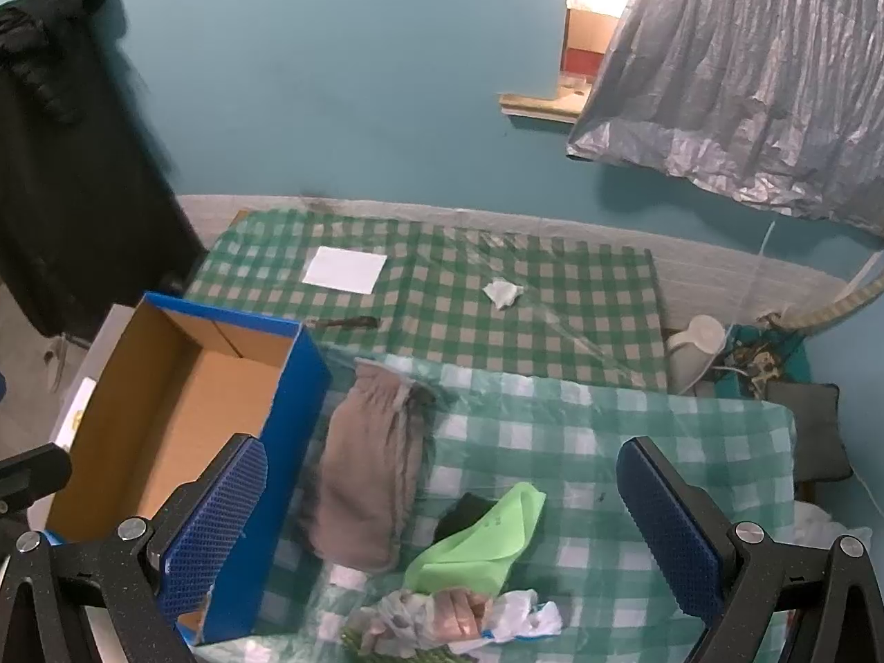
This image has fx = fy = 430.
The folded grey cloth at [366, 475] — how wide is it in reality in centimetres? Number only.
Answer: 9.7
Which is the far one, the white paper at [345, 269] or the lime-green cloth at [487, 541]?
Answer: white paper
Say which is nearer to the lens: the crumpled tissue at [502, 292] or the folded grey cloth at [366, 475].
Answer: folded grey cloth
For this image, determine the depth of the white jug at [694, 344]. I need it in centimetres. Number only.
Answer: 97.5
